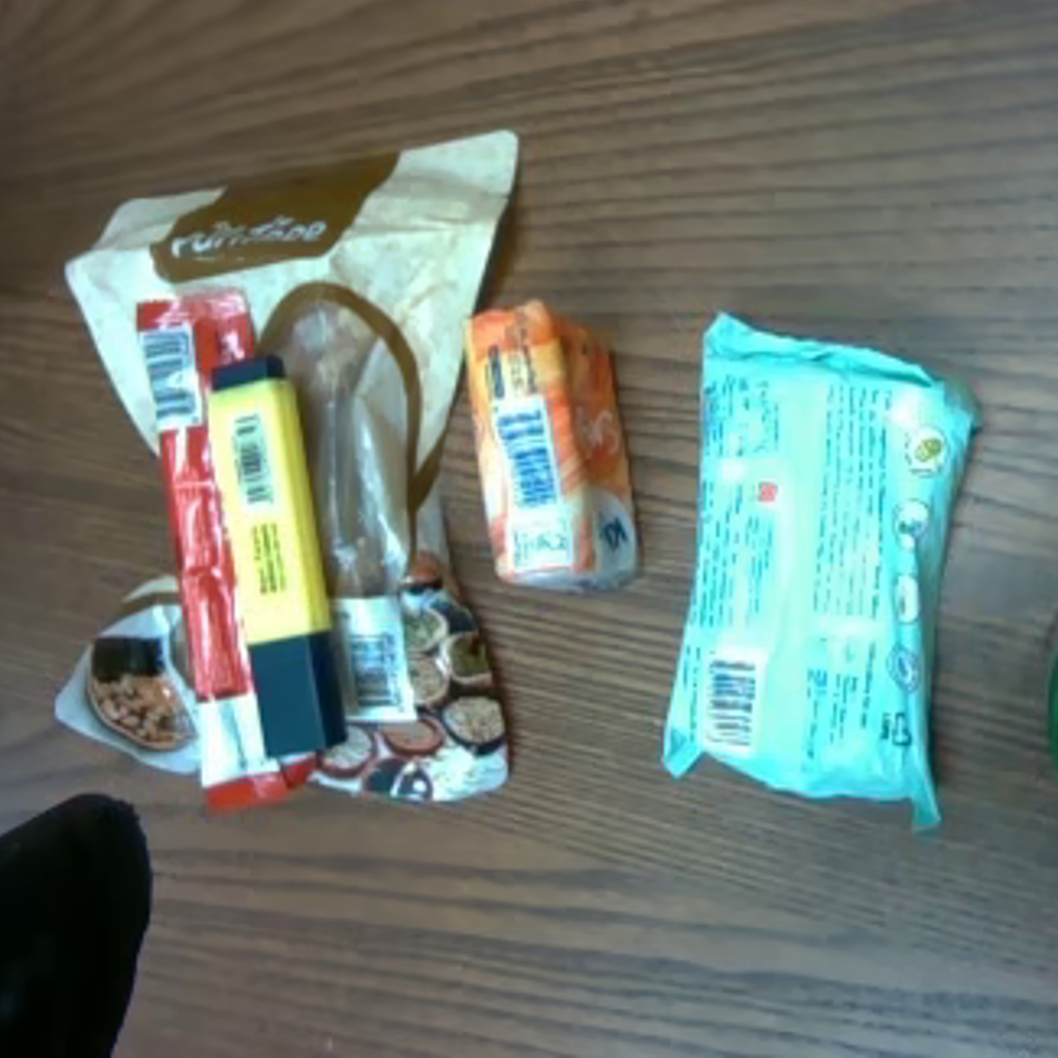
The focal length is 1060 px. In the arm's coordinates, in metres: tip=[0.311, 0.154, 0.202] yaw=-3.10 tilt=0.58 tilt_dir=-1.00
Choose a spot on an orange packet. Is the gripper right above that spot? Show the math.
Orange packet: pixel (551, 441)
Where the gripper would land: (893, 648)
Error right in the image: about -0.086 m
Error up in the image: about 0.054 m
Image right, in the arm's axes = (cos(yaw), sin(yaw)) = (cos(-3.10), sin(-3.10)) = (-0.999, -0.042)
Image up, in the arm's axes = (-sin(yaw), cos(yaw)) = (0.042, -0.999)
Move = error right * image right + error up * image up = -0.086 * (-0.999, -0.042) + 0.054 * (0.042, -0.999) = (0.088, -0.050) m
Target = tip + move = (0.311, 0.154) + (0.088, -0.050) = (0.399, 0.104) m
Length of the move = sqrt(0.088^2 + (-0.050)^2) = 0.101 m
Lined up (within 0.02 m)? 0.101 >= 0.02, so no
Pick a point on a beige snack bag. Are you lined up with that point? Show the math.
Beige snack bag: pixel (349, 249)
Where the gripper would land: (893, 648)
Error right in the image: about -0.157 m
Error up in the image: about 0.115 m
Image right, in the arm's axes = (cos(yaw), sin(yaw)) = (cos(-3.10), sin(-3.10)) = (-0.999, -0.042)
Image up, in the arm's axes = (-sin(yaw), cos(yaw)) = (0.042, -0.999)
Move = error right * image right + error up * image up = -0.157 * (-0.999, -0.042) + 0.115 * (0.042, -0.999) = (0.162, -0.108) m
Target = tip + move = (0.311, 0.154) + (0.162, -0.108) = (0.473, 0.046) m
Length of the move = sqrt(0.162^2 + (-0.108)^2) = 0.195 m
Lined up (within 0.02 m)? 0.195 >= 0.02, so no
